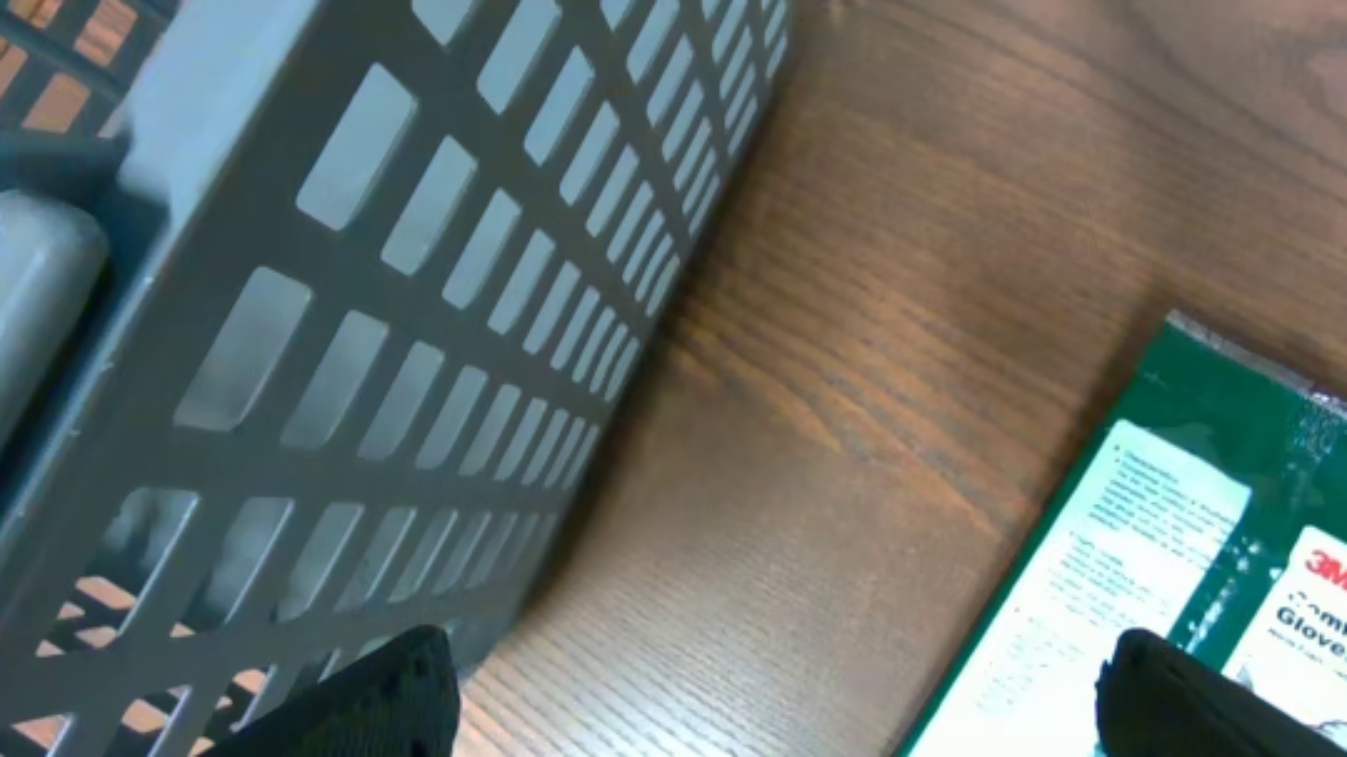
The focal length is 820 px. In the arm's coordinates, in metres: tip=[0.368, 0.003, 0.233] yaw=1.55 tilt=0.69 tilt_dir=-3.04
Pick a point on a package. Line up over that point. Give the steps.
Package: at (1260, 528)
Going straight down, the gripper lands at: (826, 607)
Gap right in the image ≈ 0.152 m
Gap up in the image ≈ 0.029 m
Image right, in the arm's axes = (cos(yaw), sin(yaw)) = (cos(1.55), sin(1.55)) = (0.021, 1.000)
Image up, in the arm's axes = (-sin(yaw), cos(yaw)) = (-1.000, 0.021)
Move = gap right × image right + gap up × image up = 0.152 × (0.021, 1.000) + 0.029 × (-1.000, 0.021) = (-0.026, 0.153) m
Goal = tip + move = (0.368, 0.003) + (-0.026, 0.153) = (0.342, 0.156) m
Distance to move = √((-0.026)² + 0.153²) = 0.155 m
Lined up already (within 0.02 m)? 0.155 ≥ 0.02, so no
